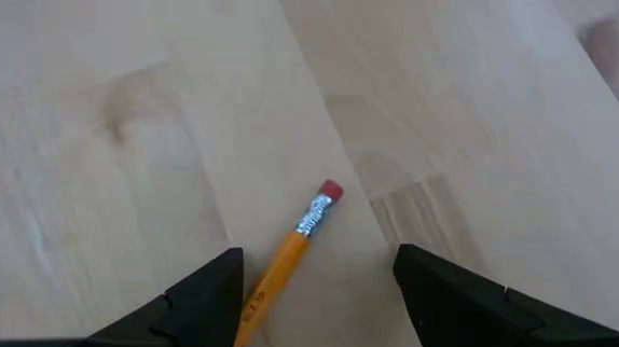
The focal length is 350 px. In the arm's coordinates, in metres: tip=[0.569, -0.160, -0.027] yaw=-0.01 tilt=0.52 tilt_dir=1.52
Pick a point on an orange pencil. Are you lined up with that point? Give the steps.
Orange pencil: pixel (286, 253)
Spot straight below the gripper: (319, 258)
Gap right in the picture ~ -0.011 m
Gap up in the picture ~ 0.001 m
Picture right, in the arm's axes = (cos(yaw), sin(yaw)) = (cos(-0.01), sin(-0.01)) = (1.000, -0.010)
Picture up, in the arm's axes = (-sin(yaw), cos(yaw)) = (0.010, 1.000)
Move = gap right * picture right + gap up * picture up = -0.011 * (1.000, -0.010) + 0.001 * (0.010, 1.000) = (-0.011, 0.001) m
New position = tip + move = (0.569, -0.160) + (-0.011, 0.001) = (0.558, -0.159) m
Distance to move = sqrt((-0.011)**2 + 0.001**2) = 0.011 m
Lined up (within 0.02 m)? 0.011 < 0.02, so yes
